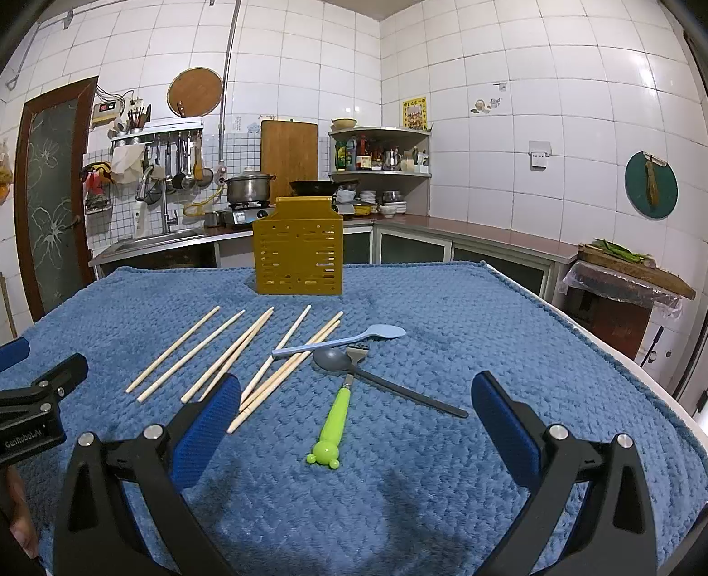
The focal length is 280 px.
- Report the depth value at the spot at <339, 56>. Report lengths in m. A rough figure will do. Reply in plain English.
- Looking through the camera, the spot at <339, 56> is about 1.70 m away.
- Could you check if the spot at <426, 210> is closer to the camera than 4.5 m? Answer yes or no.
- Yes.
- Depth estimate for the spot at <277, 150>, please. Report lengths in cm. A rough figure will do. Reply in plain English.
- The spot at <277, 150> is at a depth of 169 cm.
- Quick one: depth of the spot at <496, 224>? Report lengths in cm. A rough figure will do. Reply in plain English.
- The spot at <496, 224> lies at roughly 156 cm from the camera.
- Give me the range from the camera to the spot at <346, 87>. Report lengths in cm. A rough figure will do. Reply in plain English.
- Looking through the camera, the spot at <346, 87> is about 184 cm away.
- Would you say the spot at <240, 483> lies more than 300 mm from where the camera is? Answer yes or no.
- No.
